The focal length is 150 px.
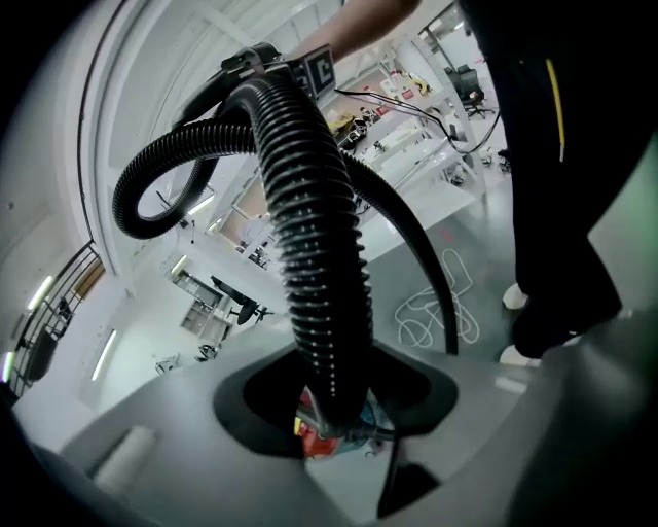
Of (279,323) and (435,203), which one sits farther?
(279,323)

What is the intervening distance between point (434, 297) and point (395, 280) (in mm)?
293

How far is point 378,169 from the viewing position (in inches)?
53.63

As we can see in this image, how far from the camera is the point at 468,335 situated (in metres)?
0.54

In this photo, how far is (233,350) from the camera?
211.9 cm

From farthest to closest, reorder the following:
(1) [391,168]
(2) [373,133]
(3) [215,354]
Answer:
(3) [215,354] → (1) [391,168] → (2) [373,133]

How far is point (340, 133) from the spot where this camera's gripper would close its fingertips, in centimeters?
97.1

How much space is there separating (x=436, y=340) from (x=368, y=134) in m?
1.11

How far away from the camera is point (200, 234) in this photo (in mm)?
1095

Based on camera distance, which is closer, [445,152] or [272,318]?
[445,152]

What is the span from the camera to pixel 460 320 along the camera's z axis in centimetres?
59.7

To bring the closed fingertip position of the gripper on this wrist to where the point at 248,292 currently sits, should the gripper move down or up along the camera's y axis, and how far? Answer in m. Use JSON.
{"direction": "down", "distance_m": 0.250}

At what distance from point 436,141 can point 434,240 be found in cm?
87.5

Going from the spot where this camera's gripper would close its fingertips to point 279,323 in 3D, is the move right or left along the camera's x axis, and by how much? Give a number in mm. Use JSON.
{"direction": "left", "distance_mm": 639}

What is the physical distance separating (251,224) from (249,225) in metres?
0.02

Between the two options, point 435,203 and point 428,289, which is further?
point 435,203

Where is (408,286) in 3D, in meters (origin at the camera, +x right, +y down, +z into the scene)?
(0.466, 0.148, 0.908)

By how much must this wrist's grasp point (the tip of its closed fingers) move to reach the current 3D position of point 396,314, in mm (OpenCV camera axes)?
(358, 250, 742)

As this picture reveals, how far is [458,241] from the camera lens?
0.82m

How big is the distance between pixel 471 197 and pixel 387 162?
85.0cm

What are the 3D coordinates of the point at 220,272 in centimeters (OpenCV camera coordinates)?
(-104.3, 8.6, 124.3)

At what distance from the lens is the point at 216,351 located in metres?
2.67

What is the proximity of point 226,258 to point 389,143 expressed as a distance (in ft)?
6.38

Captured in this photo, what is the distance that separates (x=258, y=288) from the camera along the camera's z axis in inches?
55.80

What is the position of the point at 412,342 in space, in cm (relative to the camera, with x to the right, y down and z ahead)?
(40.4, 40.7, 69.6)

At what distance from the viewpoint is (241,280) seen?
1316 mm

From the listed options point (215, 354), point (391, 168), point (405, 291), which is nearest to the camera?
point (405, 291)
